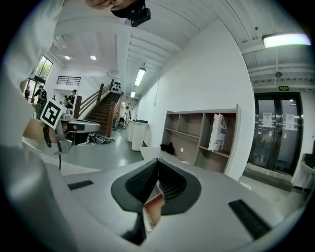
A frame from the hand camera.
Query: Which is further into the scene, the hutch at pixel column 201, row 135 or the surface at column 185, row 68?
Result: surface at column 185, row 68
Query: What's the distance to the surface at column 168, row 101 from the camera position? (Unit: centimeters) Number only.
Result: 140.6
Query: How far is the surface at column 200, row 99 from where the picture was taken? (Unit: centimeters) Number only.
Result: 76.1
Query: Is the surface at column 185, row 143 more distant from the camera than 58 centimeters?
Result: yes
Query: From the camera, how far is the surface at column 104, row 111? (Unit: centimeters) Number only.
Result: 342.0
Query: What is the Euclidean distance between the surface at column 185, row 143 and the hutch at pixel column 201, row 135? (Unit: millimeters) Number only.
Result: 333
